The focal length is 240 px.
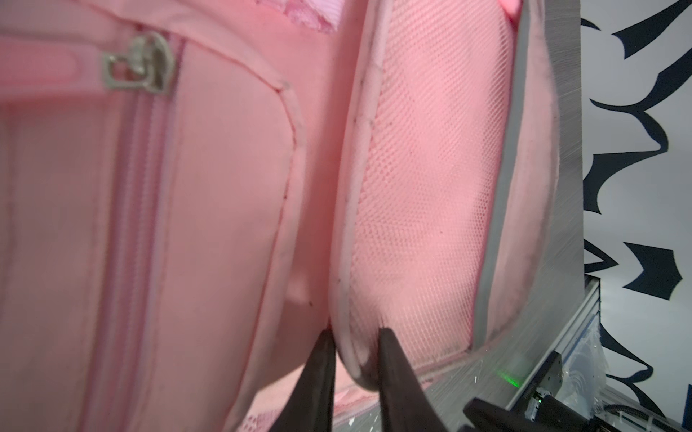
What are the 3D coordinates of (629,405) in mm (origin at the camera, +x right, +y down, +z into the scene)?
(603, 407, 527)

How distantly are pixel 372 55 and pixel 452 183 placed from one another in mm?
64

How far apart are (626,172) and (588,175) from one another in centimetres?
5.1

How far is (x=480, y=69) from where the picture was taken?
11.3cm

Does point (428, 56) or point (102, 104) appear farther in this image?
point (428, 56)

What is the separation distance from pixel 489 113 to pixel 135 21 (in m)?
0.135

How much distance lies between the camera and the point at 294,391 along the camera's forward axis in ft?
0.210

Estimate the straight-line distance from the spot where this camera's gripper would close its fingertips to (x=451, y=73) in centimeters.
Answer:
11.2

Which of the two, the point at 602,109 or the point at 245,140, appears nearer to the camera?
the point at 245,140

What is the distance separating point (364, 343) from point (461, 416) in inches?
12.10

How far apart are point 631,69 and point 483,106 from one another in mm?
497

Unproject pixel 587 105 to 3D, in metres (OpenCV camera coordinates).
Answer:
(0.431, -0.176, 0.444)

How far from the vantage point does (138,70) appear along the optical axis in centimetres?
5.6

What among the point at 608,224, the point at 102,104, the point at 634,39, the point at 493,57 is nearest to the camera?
the point at 102,104

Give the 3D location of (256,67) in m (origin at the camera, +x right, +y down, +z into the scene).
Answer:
(-0.027, -0.036, 0.068)

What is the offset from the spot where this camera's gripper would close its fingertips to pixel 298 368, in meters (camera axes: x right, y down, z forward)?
(-0.022, 0.013, 0.008)

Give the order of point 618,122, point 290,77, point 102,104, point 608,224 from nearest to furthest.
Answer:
point 102,104, point 290,77, point 618,122, point 608,224

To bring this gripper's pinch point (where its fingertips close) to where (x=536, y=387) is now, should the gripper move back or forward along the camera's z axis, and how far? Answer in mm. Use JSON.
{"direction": "forward", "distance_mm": 284}

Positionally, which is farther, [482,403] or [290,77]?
[482,403]

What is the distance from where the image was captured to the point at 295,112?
76 mm

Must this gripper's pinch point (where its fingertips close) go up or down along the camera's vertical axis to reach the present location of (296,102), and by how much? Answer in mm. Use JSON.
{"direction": "up", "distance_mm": 82}

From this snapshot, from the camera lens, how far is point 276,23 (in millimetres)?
74

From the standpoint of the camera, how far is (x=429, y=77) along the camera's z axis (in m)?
0.094

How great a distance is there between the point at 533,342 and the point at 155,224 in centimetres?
50.8

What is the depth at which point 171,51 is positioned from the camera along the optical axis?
0.056m

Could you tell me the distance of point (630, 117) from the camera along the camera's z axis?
406 millimetres

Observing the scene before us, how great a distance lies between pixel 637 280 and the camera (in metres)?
0.468
